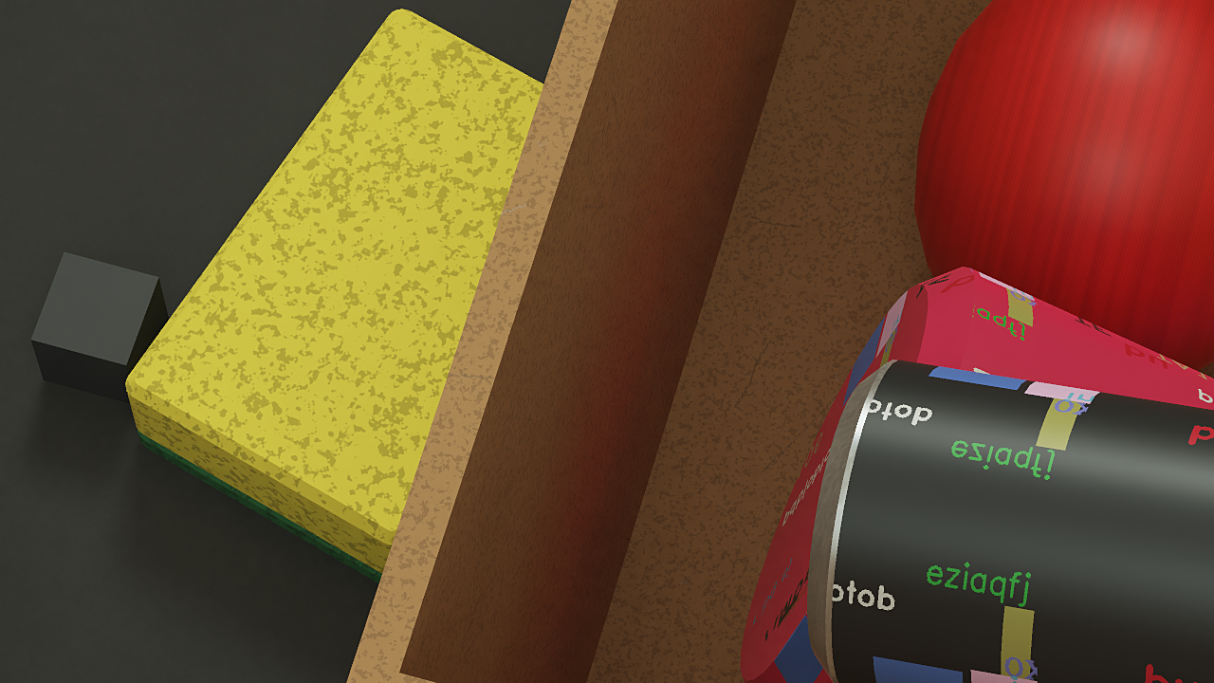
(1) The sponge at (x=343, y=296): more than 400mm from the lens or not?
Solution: yep
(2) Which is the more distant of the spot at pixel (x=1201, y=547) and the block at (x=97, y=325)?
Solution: the block at (x=97, y=325)
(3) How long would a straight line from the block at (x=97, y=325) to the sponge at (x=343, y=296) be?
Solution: 49mm
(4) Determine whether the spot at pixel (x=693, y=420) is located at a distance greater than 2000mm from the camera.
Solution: nope
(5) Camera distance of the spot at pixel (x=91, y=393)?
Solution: 919mm
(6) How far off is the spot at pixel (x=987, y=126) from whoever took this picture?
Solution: 857mm
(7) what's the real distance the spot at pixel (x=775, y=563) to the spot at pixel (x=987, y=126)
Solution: 93mm
